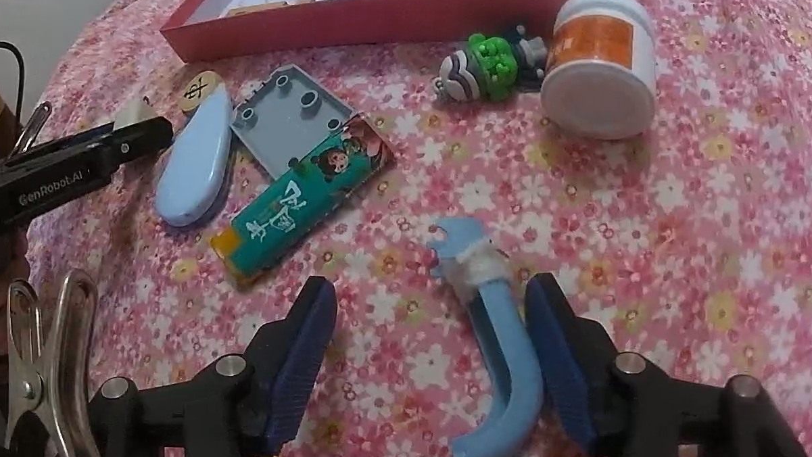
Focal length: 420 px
If this photo were rotated 90 degrees counterclockwise, would the orange-labelled bottle at (600, 67) be above or below the green pack? Answer: above
Suppose each object is pasted where the other one was. Is the orange-labelled bottle at (600, 67) now to the left or right of the green pack? Answer: left
